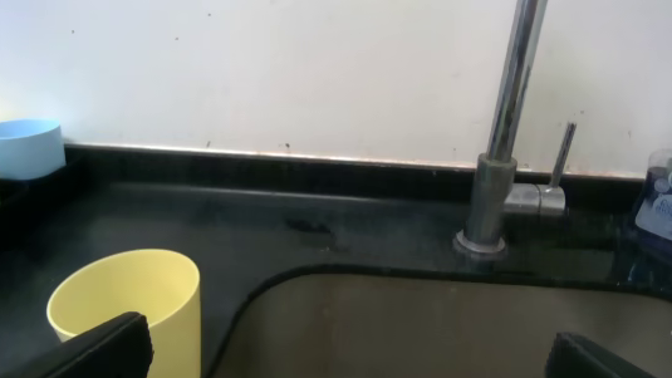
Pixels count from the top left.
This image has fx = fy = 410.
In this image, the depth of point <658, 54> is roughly 17.2 in.
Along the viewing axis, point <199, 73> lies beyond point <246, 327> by 5.5 in.
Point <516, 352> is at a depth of 16.3 in.
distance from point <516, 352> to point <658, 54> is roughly 14.0 in
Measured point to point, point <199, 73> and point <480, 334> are 16.6 in apart.
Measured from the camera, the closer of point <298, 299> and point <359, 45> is point <298, 299>.
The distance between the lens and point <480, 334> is 16.1 in.
